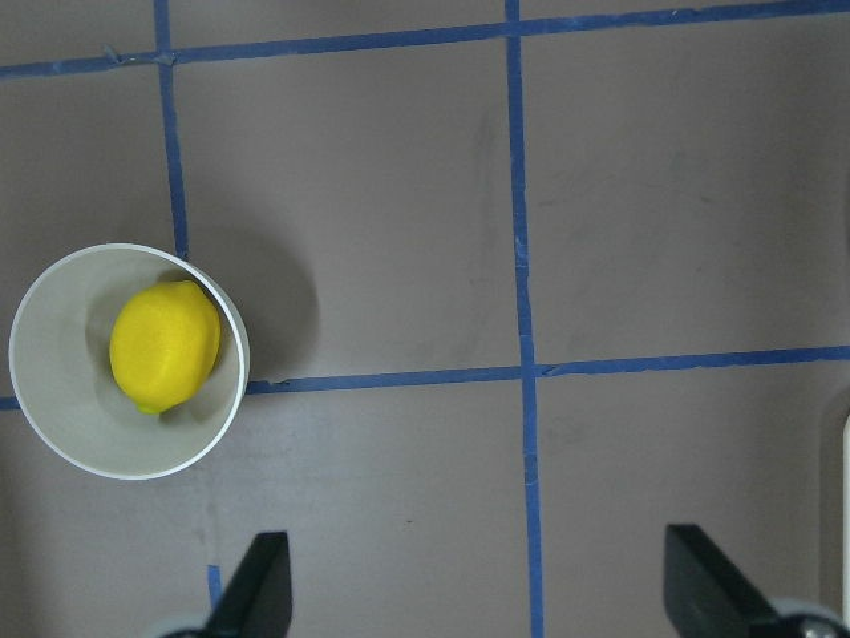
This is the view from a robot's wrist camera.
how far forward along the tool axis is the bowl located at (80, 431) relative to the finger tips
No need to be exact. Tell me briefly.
Around 25 cm forward.
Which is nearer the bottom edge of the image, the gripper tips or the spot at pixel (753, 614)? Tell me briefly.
The spot at pixel (753, 614) is nearer the bottom of the image than the gripper tips.
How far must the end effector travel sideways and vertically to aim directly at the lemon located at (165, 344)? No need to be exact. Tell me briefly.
Roughly 18 cm left and 1 cm up.
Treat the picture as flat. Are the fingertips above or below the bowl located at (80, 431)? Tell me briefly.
In the picture, the fingertips are below the bowl located at (80, 431).
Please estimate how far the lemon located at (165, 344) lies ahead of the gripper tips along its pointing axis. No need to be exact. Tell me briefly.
The lemon located at (165, 344): 24 cm.
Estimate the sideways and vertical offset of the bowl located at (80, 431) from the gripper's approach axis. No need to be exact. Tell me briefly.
Shift 25 cm left and 5 cm down.
